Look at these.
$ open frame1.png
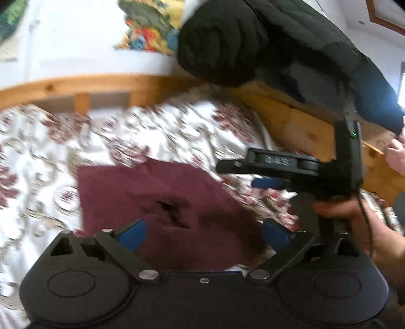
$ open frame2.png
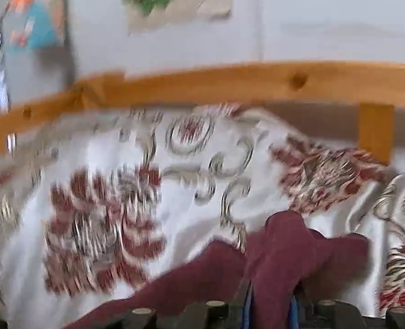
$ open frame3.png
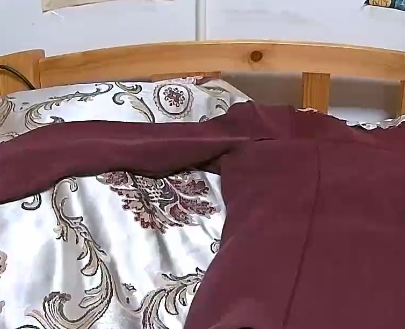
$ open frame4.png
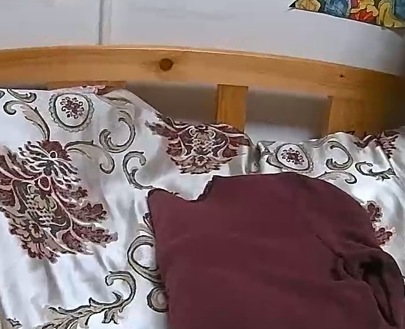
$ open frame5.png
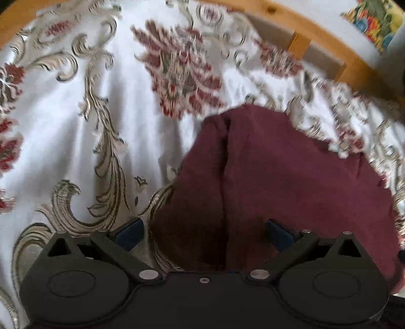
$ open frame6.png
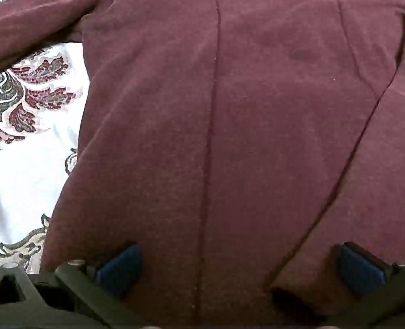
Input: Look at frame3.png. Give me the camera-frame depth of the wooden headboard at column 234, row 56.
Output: 676 millimetres.
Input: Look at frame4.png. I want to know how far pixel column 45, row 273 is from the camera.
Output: 389 millimetres.
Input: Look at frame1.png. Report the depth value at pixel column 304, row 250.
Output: 74 millimetres.
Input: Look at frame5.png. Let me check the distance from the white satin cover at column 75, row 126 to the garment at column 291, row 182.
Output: 241 millimetres.
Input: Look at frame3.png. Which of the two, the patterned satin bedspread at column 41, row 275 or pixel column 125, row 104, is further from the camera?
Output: Pixel column 125, row 104.
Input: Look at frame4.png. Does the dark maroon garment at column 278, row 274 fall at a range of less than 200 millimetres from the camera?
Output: No.
